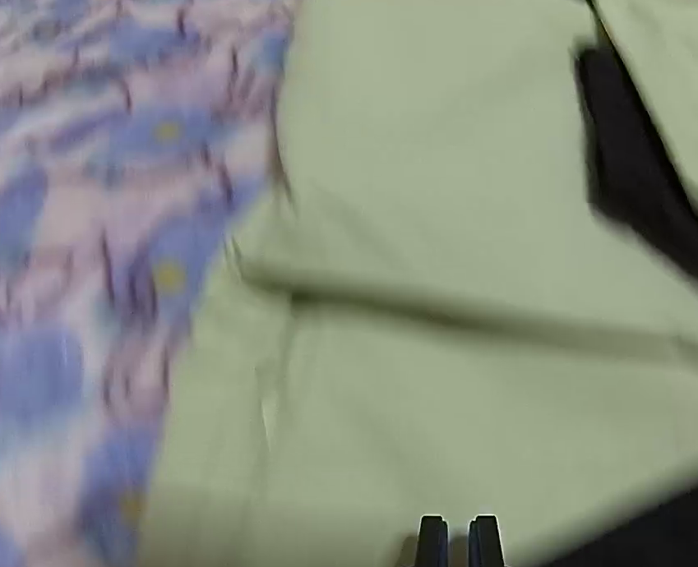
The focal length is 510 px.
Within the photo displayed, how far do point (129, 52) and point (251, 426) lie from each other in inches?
8.45

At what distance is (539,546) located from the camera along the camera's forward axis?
0.116 metres

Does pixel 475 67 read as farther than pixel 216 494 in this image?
Yes

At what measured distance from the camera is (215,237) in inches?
6.92

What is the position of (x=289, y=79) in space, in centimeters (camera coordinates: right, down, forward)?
(-2.8, -8.8, 20.5)

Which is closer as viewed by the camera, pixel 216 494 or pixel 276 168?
pixel 216 494

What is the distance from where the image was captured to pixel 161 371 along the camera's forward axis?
0.497 ft

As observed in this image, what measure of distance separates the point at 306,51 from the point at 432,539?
20.2 cm

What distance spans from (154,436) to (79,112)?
0.165 meters

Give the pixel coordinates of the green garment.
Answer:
[453,191]

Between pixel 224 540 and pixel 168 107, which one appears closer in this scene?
pixel 224 540

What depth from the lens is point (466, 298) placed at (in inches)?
5.86

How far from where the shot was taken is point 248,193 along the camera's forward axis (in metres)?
0.185

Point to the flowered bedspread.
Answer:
[0,357]

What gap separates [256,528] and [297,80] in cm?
17.0

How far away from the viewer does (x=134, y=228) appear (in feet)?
0.585

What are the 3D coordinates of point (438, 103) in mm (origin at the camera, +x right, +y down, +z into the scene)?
(32, -72, 191)

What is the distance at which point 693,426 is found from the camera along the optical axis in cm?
12.9

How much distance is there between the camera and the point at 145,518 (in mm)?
128
